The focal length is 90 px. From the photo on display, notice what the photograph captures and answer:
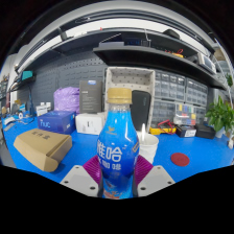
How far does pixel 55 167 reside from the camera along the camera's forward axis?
0.17 metres

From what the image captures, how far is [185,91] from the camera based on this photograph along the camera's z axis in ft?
1.58

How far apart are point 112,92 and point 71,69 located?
0.86m

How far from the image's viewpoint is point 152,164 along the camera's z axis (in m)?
0.26

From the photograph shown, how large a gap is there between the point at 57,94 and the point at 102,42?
0.45 meters

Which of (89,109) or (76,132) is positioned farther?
(89,109)

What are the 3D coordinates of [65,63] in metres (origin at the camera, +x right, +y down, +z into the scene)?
(-0.529, -0.539, 0.688)

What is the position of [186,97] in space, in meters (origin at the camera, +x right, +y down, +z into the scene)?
(0.482, -0.132, 0.491)

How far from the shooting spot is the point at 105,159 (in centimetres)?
9.0

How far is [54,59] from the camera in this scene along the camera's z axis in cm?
68.6

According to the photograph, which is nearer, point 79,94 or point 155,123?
point 79,94

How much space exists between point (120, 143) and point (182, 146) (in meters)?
0.42

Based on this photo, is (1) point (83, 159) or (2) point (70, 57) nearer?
(1) point (83, 159)

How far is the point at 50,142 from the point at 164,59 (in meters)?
0.65

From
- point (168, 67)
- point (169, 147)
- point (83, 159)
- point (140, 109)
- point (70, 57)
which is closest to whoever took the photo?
point (83, 159)

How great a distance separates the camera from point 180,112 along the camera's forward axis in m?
0.48

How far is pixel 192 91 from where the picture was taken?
46.9 centimetres

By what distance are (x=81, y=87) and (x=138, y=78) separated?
1.085 feet

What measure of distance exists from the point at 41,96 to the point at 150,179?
4.277 ft

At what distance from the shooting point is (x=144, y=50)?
1.109 feet

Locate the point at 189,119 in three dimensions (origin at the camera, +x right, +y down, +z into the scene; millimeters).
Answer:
(486, 21, 470)

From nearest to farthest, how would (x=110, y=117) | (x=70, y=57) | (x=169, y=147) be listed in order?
(x=110, y=117) < (x=169, y=147) < (x=70, y=57)

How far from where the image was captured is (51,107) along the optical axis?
845mm
